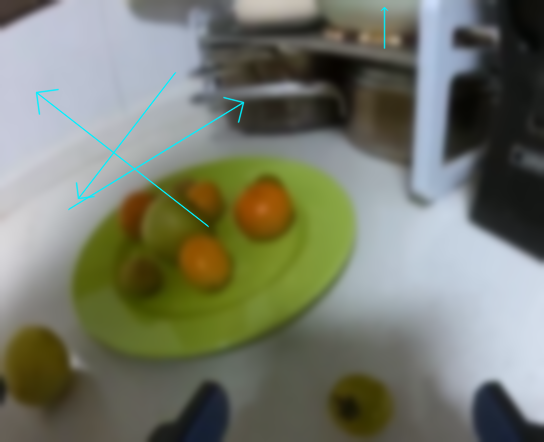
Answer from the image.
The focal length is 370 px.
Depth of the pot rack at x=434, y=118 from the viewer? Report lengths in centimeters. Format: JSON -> {"answer_cm": 23.2}
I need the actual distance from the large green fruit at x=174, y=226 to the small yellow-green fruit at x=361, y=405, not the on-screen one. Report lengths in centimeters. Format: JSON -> {"answer_cm": 16.6}
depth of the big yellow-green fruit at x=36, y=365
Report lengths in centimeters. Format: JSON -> {"answer_cm": 17.5}
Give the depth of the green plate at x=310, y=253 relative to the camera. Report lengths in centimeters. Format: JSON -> {"answer_cm": 24.3}
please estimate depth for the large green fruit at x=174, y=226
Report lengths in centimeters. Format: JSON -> {"answer_cm": 24.7}
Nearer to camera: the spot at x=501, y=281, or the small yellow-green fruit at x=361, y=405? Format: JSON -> {"answer": "small yellow-green fruit at x=361, y=405"}
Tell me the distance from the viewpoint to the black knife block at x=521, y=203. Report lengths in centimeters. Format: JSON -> {"answer_cm": 21.6}
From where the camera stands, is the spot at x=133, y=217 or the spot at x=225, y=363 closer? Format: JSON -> {"answer": "spot at x=225, y=363"}
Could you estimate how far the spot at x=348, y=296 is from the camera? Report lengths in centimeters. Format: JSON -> {"answer_cm": 22.4}
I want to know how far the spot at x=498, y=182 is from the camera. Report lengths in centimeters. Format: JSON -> {"answer_cm": 22.8}
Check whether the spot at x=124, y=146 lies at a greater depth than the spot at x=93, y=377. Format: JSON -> {"answer": true}
